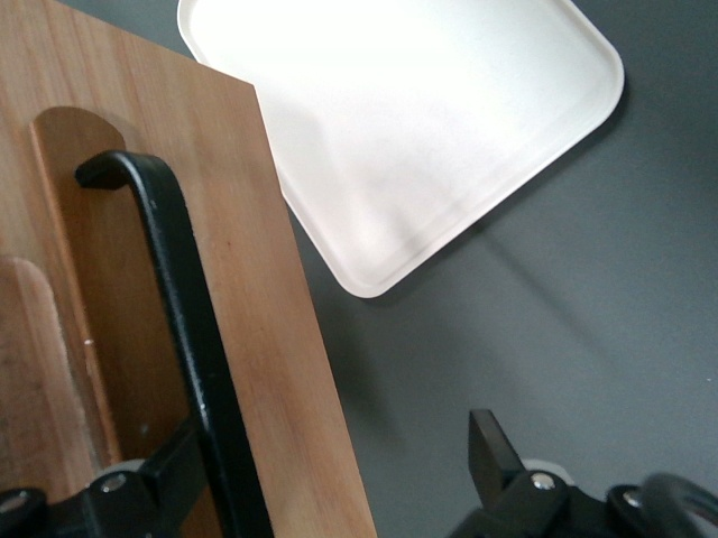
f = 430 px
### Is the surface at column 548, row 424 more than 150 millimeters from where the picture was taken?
Yes

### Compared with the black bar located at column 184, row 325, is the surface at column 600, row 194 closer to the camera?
No

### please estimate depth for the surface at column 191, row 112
~190 millimeters

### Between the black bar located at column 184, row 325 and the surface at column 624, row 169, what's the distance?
~298 millimeters

